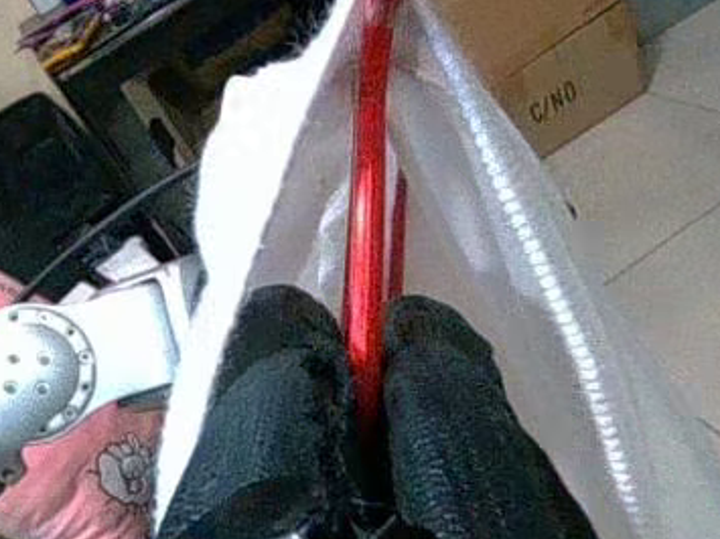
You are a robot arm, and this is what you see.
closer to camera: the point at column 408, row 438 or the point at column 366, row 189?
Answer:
point at column 408, row 438
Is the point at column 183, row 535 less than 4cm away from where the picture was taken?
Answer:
no
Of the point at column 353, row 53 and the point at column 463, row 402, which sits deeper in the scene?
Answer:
point at column 353, row 53
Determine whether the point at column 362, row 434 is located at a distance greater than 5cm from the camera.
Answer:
yes
